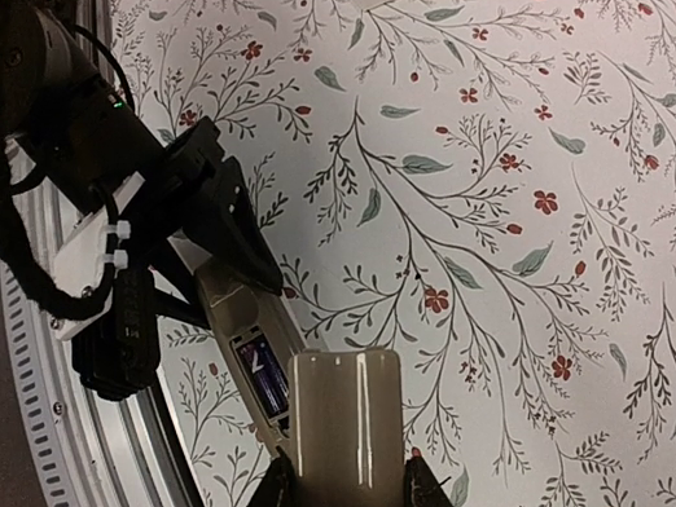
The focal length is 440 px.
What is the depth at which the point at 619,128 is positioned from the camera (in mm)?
263

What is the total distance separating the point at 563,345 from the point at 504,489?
0.304ft

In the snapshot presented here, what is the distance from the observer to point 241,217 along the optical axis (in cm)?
24.7

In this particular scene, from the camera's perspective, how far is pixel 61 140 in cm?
17.4

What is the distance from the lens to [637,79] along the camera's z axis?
27.0cm

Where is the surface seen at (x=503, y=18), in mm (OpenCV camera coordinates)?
(132, -188, 303)

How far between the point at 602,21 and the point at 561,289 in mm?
236

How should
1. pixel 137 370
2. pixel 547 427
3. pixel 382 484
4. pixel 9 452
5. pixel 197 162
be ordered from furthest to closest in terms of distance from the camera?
1. pixel 9 452
2. pixel 547 427
3. pixel 197 162
4. pixel 137 370
5. pixel 382 484

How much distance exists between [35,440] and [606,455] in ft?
1.353

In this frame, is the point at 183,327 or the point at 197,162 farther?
the point at 183,327

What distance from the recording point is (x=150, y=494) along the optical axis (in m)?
0.255

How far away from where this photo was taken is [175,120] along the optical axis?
0.329 m

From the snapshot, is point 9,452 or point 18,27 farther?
point 9,452

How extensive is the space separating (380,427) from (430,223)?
0.201 m

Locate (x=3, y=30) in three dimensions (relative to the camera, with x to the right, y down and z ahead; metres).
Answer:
(-0.103, -0.068, 0.096)

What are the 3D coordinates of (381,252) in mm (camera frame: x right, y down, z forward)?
(27, 0, 271)

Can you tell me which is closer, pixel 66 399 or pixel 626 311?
pixel 626 311

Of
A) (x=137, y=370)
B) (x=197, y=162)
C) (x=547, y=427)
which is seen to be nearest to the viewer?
(x=137, y=370)

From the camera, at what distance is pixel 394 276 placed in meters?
0.266

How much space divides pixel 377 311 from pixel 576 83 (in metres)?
0.222

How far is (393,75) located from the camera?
0.304m

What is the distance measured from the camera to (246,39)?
1.112 ft

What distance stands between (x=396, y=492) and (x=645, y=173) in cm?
28.5
